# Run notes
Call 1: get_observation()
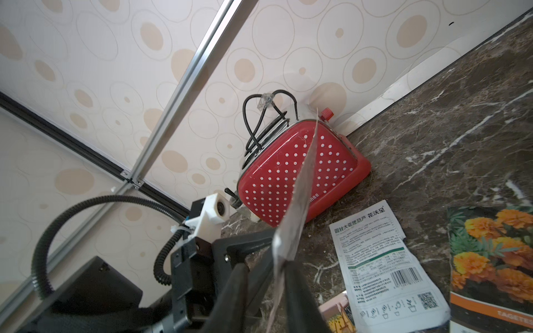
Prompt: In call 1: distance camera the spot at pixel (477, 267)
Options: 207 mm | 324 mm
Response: 207 mm

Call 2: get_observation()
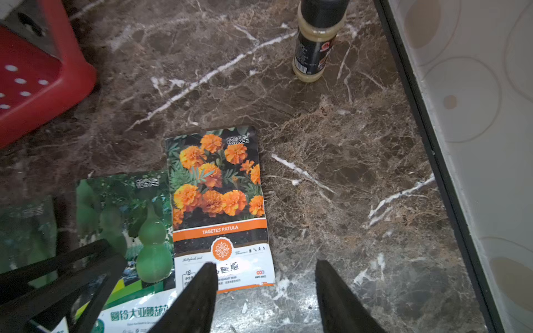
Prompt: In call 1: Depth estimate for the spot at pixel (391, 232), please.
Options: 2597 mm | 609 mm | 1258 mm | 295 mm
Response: 295 mm

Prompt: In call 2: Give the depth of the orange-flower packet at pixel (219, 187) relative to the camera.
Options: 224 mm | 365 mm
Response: 224 mm

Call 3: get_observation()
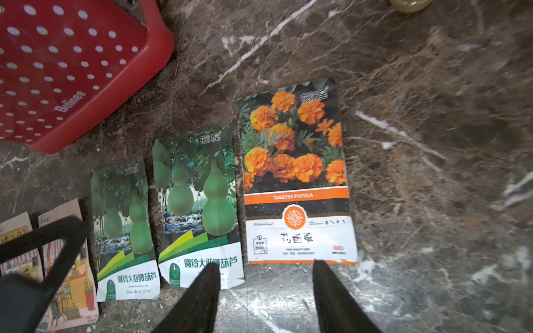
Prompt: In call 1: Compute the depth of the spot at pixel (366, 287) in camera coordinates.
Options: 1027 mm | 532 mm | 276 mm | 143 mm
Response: 276 mm

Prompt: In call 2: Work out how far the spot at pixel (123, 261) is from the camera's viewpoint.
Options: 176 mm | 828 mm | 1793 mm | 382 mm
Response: 176 mm

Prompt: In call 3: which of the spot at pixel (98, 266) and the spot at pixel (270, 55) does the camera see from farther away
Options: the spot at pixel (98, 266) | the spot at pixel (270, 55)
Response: the spot at pixel (98, 266)

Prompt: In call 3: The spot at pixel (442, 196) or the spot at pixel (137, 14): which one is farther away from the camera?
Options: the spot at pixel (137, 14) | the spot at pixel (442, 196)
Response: the spot at pixel (137, 14)

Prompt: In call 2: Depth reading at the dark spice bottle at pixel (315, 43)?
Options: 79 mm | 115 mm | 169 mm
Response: 169 mm

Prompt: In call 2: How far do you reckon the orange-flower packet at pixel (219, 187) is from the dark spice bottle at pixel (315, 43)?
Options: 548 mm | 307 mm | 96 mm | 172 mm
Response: 172 mm

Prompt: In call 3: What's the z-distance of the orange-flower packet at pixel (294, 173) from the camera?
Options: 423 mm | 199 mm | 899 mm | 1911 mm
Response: 199 mm

